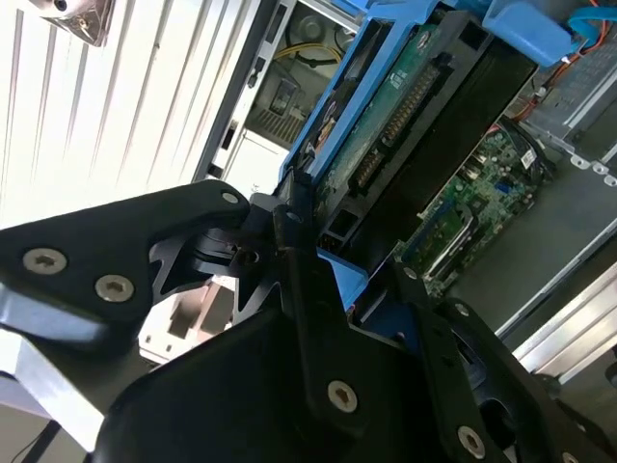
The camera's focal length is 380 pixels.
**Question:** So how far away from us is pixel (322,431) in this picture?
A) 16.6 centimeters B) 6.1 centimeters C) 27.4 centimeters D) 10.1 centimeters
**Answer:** B

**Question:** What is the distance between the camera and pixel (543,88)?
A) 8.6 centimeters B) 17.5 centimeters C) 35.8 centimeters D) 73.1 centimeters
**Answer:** C

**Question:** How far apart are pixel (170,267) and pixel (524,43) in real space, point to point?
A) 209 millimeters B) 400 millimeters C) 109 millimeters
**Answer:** C

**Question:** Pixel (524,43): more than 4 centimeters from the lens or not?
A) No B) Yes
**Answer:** B

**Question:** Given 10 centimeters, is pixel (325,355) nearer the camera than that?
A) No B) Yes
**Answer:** B

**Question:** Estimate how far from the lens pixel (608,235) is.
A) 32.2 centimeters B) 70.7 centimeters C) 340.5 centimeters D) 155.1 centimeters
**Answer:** A

